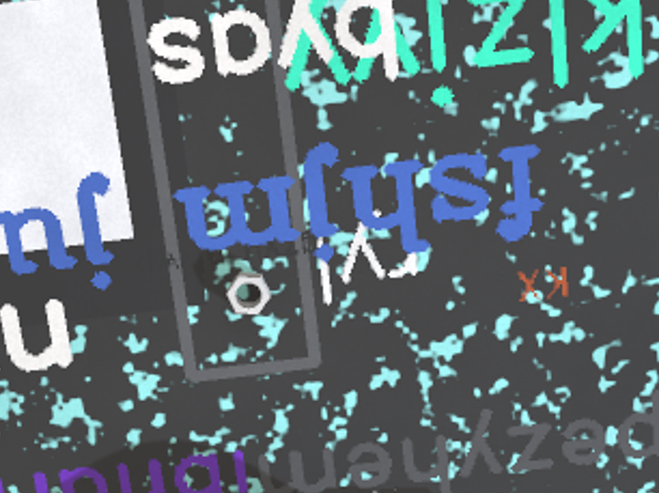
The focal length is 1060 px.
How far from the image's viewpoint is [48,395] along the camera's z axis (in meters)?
0.275

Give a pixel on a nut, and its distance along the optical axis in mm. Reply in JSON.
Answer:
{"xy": [244, 306], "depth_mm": 269}

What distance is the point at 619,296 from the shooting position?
0.912 ft

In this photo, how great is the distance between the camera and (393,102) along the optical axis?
10.37 inches

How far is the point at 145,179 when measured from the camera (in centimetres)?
26.4

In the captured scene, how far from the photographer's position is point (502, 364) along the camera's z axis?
280 mm

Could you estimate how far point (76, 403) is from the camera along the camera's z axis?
276 millimetres
